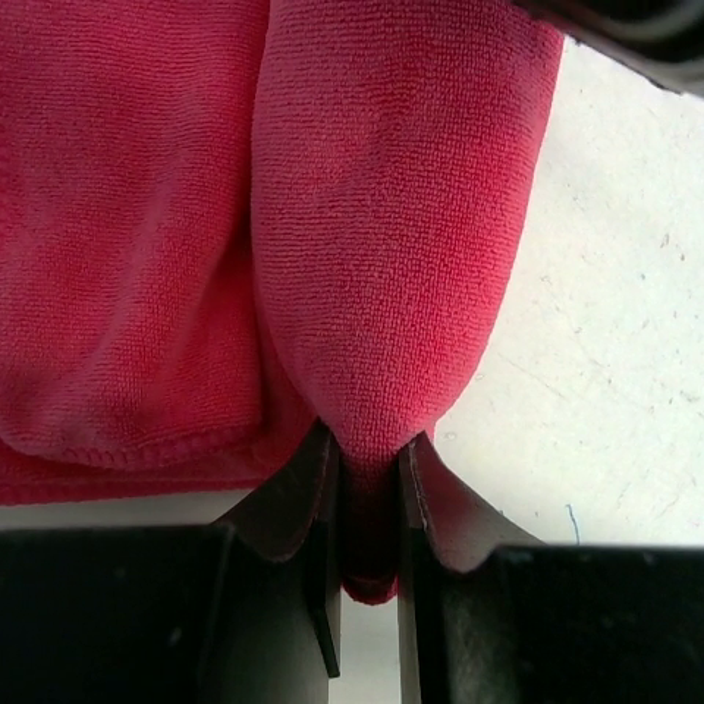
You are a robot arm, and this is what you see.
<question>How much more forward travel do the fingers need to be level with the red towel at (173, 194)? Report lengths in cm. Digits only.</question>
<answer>3.7</answer>
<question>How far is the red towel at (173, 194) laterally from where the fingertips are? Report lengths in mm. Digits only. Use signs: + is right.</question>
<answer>-47</answer>
